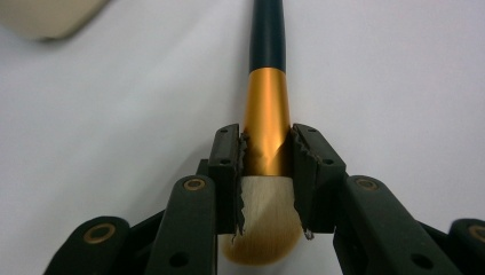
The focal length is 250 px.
Looking at this picture, how long is the gold ferrule? Maybe 42 mm.
how wide would u say the gold ferrule is Something like 17 mm.
Please report the distance between the lens and the gold ferrule. The depth is 91 mm.
